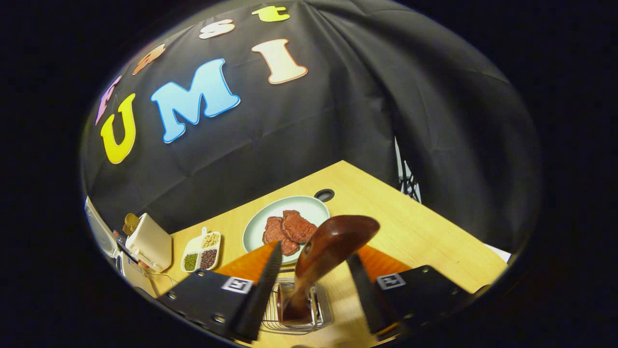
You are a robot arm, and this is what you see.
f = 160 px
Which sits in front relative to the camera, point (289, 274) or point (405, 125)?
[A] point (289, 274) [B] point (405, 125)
[A]
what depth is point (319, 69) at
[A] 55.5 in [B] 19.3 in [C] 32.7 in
[B]
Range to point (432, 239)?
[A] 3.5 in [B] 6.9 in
[B]
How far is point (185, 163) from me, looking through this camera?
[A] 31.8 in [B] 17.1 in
[B]
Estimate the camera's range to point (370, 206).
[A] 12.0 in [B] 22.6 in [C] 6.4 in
[A]
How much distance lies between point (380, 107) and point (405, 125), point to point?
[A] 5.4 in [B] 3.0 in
[A]
